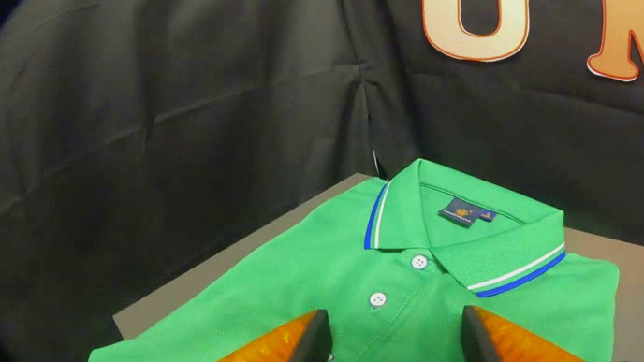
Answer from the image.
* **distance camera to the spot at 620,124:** 43.3 centimeters
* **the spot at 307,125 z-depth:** 91.4 centimeters
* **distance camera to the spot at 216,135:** 77.4 centimeters
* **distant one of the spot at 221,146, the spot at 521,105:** The spot at 221,146
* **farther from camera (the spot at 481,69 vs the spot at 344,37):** The spot at 344,37
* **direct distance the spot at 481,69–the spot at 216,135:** 71.6 centimeters
